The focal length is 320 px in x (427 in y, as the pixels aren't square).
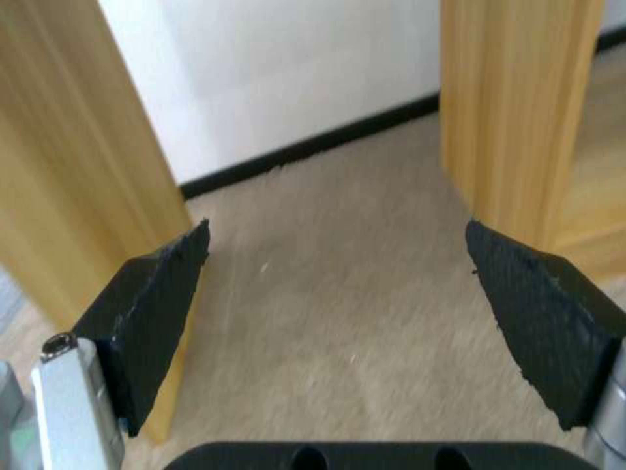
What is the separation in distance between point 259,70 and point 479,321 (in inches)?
28.21

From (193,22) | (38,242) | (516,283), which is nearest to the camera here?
(516,283)

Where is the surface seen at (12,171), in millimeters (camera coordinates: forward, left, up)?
(371, 357, 55)

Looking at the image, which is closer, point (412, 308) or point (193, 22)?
point (412, 308)

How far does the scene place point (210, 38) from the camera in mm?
841

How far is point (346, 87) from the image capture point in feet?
2.982

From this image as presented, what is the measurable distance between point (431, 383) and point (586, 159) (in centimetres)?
39.3

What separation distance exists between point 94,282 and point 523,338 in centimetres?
55.6

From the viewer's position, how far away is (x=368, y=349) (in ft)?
1.719

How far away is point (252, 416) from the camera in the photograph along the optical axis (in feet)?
1.622

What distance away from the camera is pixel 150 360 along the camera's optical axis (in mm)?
87

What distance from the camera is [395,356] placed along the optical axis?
50.5 centimetres

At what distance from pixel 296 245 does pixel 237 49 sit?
0.444 m

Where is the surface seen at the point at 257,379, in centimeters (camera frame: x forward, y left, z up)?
(53.4, 9.6, -18.4)

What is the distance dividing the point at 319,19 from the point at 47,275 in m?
0.722

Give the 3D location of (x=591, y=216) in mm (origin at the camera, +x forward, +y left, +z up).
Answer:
(456, -399, 19)

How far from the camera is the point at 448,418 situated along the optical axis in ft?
1.416

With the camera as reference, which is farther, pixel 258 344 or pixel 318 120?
pixel 318 120

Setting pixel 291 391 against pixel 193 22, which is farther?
pixel 193 22

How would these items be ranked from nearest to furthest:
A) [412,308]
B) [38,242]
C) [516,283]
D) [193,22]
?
1. [516,283]
2. [38,242]
3. [412,308]
4. [193,22]

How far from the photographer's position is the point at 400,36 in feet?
2.813

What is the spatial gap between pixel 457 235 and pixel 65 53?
0.725m

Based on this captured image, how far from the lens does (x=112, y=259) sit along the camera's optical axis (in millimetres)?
528
